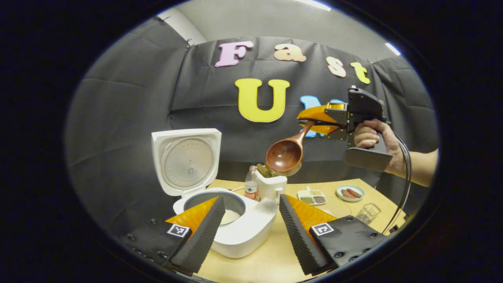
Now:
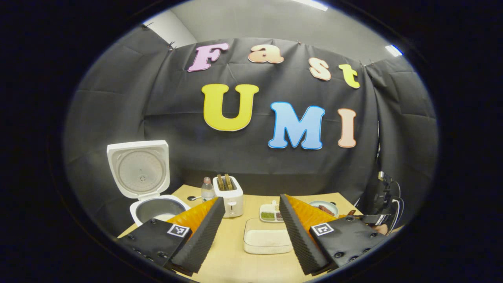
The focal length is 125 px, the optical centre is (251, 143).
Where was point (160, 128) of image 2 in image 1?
[189, 122]
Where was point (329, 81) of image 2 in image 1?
[345, 78]
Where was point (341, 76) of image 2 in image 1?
[354, 73]
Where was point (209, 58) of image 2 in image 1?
[235, 54]
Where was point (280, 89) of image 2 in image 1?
[306, 84]
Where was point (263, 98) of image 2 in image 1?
[292, 92]
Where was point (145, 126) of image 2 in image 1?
[171, 121]
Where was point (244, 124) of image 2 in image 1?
[278, 116]
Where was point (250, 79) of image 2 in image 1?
[279, 75]
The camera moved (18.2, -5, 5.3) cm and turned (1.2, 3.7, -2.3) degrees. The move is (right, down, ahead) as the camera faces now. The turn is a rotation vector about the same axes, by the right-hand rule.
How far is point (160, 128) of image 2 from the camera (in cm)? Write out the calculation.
Match in image 1: (189, 122)
Lens distortion: too large to triangulate
Estimated depth ≈ 75.0 cm
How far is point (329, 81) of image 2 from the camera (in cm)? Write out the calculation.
Match in image 1: (345, 78)
Lens distortion: too large to triangulate
Estimated depth ≈ 68.2 cm
